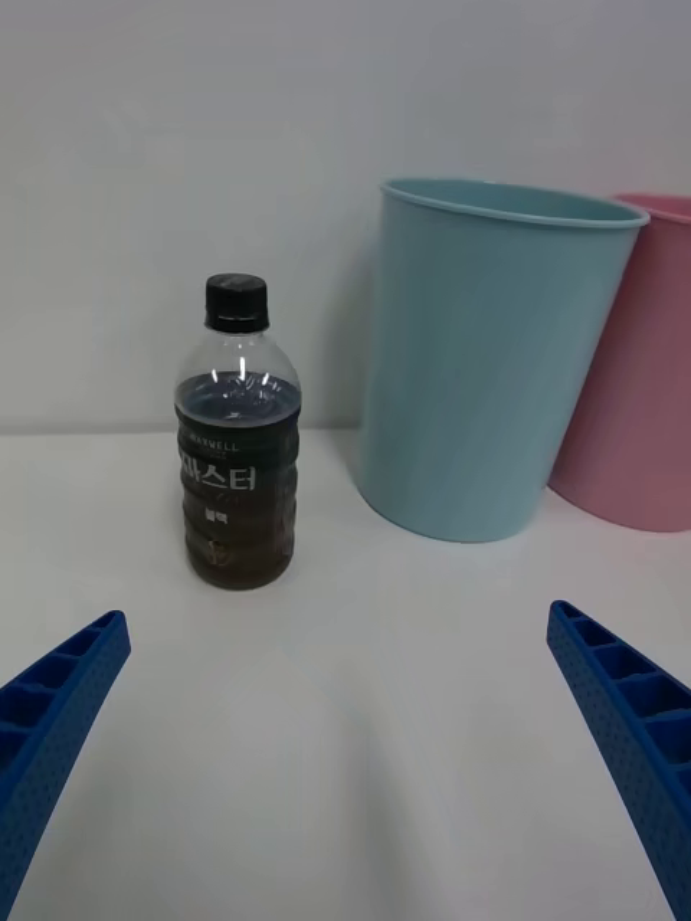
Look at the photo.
[request] need width of the light blue bin
[reply] around 14.2 cm
[request] Is the light blue bin or the bottle the nearer one?
[reply] the bottle
[request] Longest side of the light blue bin — how long?
[reply] around 27.0 cm
[request] Estimate the black cap's real width, not how big it looks in the image.
[reply] around 2.9 cm
[request] Tell me how far it is between the light blue bin at pixel (485, 331) and the bottle at pixel (238, 410).
[reply] around 15.2 cm
